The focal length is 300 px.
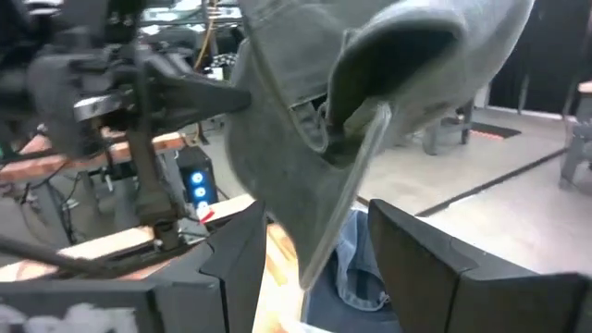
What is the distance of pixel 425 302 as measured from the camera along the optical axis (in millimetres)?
71

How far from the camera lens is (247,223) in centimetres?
8.4

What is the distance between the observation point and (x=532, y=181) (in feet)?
8.973

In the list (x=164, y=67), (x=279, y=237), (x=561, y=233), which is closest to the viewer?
(x=164, y=67)

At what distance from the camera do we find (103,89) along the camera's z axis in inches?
7.66

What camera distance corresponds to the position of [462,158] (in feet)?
10.974

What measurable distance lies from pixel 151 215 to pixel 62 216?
1.261 meters

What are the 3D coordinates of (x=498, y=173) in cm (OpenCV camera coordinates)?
(200.6, 7.3, 293.1)

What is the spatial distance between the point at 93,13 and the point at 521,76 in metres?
5.533

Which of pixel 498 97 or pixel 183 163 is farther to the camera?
pixel 498 97

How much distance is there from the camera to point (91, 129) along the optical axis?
0.170 m

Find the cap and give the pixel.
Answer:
[351,92]

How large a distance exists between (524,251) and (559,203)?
83.4cm

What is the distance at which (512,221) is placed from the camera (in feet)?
7.215

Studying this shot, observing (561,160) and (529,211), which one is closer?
(529,211)

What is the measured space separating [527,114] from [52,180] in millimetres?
5757

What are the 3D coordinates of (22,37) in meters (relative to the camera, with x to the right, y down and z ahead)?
(-0.192, -0.091, 0.211)

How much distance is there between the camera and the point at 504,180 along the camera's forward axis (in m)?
2.783
